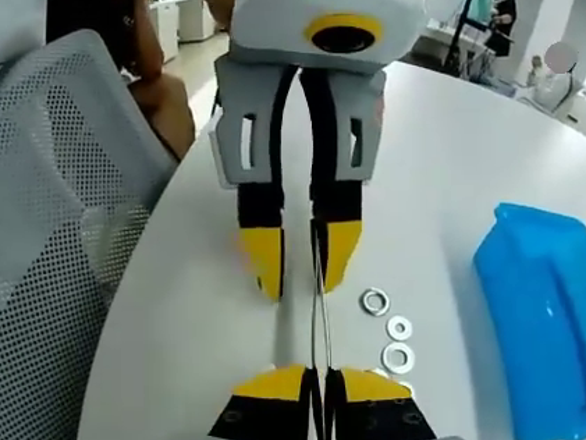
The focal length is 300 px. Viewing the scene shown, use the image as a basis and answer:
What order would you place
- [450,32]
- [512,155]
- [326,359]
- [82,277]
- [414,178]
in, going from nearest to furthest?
[326,359] < [82,277] < [414,178] < [512,155] < [450,32]

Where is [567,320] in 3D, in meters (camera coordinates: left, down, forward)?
(-0.228, 0.083, 0.155)

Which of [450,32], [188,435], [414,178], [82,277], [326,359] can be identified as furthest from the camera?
[450,32]

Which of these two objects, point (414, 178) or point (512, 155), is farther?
point (512, 155)

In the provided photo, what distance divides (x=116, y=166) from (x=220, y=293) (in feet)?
0.470

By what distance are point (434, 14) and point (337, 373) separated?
418.6 cm

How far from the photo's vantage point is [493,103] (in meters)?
0.496

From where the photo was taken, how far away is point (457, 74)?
1.801 m

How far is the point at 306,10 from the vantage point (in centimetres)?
8.0

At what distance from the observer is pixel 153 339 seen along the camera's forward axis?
0.147m

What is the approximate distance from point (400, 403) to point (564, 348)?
0.193 m

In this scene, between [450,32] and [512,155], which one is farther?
[450,32]

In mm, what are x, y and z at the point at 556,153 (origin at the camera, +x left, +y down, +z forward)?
(-493, -138, 383)

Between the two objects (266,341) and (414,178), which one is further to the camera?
(414,178)

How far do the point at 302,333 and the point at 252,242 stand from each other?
0.059 metres

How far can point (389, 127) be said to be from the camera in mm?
334

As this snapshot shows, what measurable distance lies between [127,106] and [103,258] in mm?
122

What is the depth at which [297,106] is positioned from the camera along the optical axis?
350 mm

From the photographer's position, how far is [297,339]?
0.507ft

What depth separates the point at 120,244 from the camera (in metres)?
0.212

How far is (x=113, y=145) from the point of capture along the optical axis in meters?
0.206

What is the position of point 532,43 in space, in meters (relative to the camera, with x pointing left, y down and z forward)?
(-3.168, -2.544, 2.479)

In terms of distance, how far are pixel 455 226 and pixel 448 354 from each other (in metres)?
0.118
